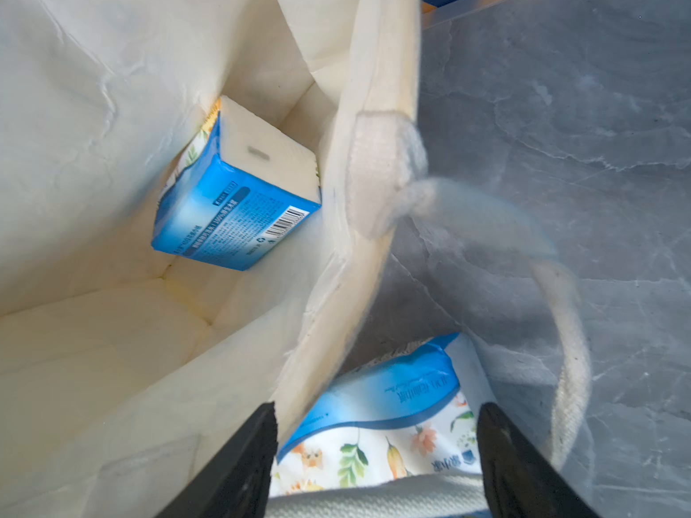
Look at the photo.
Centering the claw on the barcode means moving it 0.071 m to the left and 0.002 m up.
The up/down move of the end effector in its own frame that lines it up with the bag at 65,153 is 0.056 m up.
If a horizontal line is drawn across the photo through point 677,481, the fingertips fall above it.
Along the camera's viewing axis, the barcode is 0.245 m out.
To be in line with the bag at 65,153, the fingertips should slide 0.195 m to the left.
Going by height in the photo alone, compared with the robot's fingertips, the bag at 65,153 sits higher.
